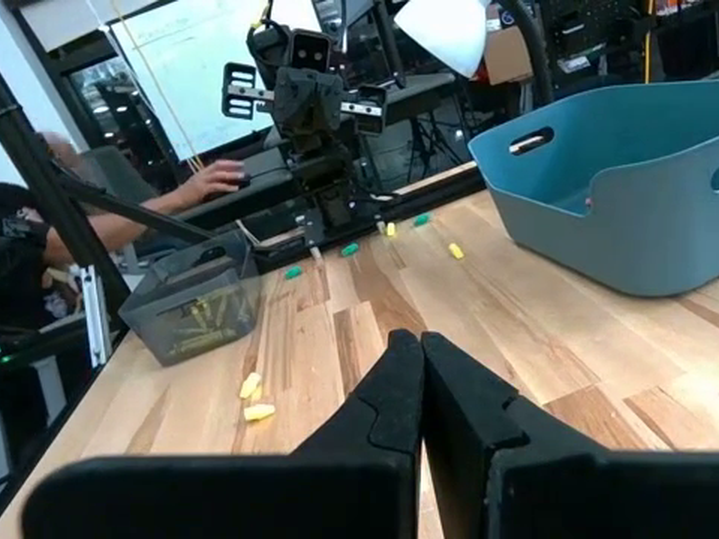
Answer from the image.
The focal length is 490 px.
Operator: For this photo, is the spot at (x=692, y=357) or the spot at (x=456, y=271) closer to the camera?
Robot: the spot at (x=692, y=357)
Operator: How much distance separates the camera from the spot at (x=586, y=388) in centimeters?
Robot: approximately 31.8 centimeters
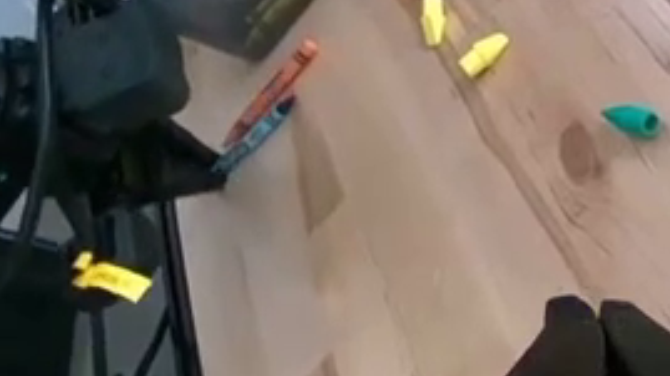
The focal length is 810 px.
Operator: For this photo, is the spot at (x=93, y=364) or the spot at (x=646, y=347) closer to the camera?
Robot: the spot at (x=646, y=347)
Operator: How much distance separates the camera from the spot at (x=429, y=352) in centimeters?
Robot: approximately 34.2 centimeters
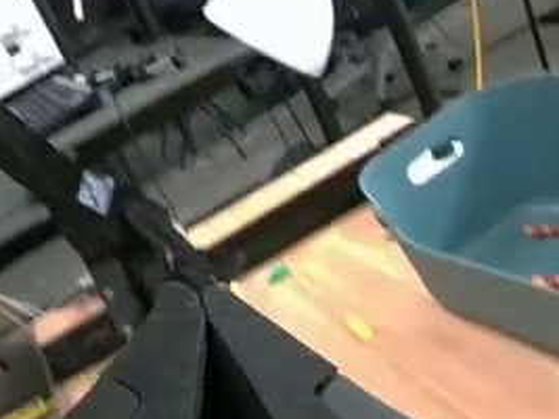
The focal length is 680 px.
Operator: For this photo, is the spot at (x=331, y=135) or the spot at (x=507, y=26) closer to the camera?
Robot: the spot at (x=331, y=135)
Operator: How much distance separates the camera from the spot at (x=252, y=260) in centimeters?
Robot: approximately 76.2 centimeters
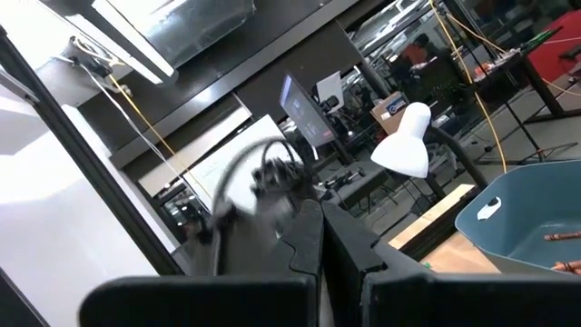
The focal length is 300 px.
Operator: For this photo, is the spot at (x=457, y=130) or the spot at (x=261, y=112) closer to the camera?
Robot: the spot at (x=457, y=130)
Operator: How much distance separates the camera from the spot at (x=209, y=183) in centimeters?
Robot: approximately 355.5 centimeters
